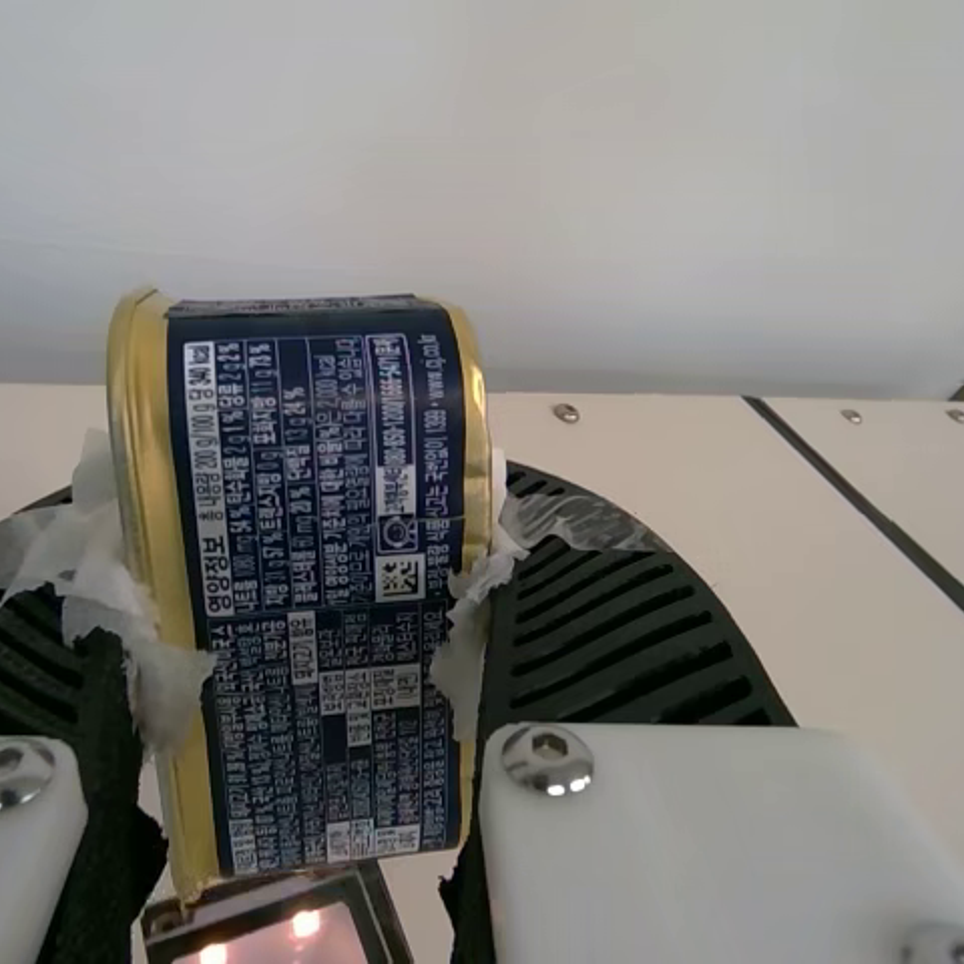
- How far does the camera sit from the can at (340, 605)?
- About 10.4 centimeters.
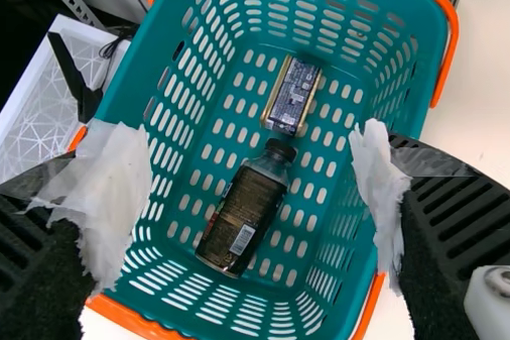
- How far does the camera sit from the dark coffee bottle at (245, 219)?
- About 44.1 centimeters.
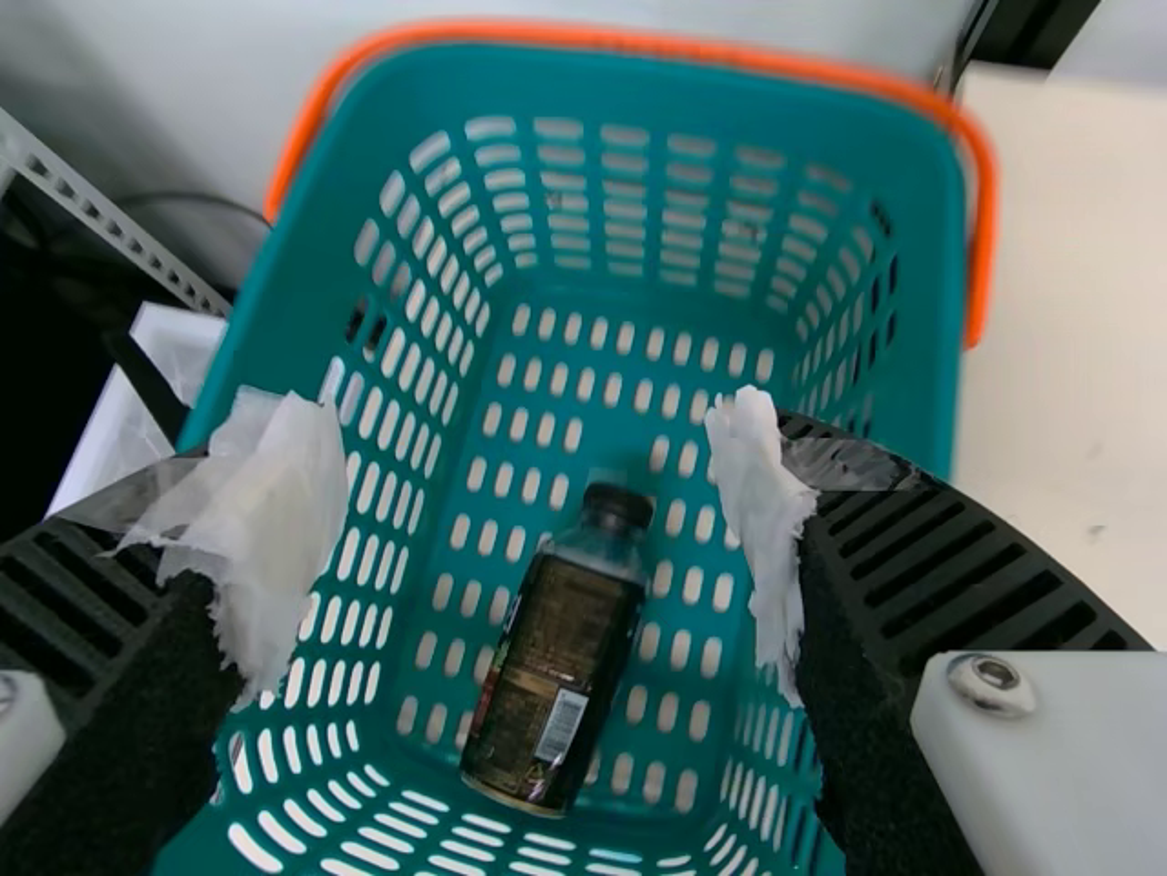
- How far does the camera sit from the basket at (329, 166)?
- About 29.8 centimeters.
